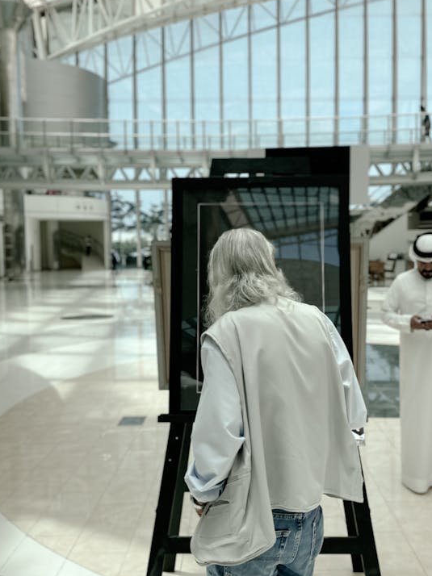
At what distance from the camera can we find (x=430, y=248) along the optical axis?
14.3ft

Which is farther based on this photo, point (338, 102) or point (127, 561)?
point (338, 102)

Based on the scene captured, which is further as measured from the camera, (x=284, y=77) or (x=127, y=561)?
(x=284, y=77)

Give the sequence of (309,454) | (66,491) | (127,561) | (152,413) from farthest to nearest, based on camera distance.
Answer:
(152,413)
(66,491)
(127,561)
(309,454)

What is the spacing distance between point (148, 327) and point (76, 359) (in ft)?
11.9

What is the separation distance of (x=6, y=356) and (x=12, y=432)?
4.28 m

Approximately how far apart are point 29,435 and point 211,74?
3289 centimetres

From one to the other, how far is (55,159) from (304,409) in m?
23.1

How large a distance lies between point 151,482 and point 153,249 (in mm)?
2404

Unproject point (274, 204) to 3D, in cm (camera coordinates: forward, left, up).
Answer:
(263, -24, 34)

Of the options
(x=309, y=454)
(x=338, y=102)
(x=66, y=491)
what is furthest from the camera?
(x=338, y=102)

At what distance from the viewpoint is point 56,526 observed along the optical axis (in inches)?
164

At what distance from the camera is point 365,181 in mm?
4056

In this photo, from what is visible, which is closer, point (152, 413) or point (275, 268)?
point (275, 268)

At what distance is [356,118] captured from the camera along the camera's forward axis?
78.9 ft

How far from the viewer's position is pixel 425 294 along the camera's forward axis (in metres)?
4.63

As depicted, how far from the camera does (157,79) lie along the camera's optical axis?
36.8m

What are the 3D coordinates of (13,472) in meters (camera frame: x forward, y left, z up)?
(5.21, 1.59, -1.45)

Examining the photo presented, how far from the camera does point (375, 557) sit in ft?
8.29

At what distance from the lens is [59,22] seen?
99.2ft

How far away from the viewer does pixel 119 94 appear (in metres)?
37.2

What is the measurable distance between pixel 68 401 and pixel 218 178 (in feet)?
17.9

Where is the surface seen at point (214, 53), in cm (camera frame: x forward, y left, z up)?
(3625, 8, 1292)
